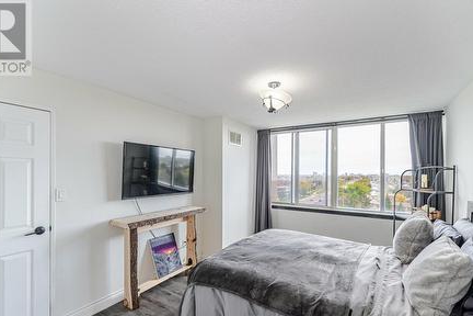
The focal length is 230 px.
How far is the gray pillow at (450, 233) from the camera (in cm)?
196.8
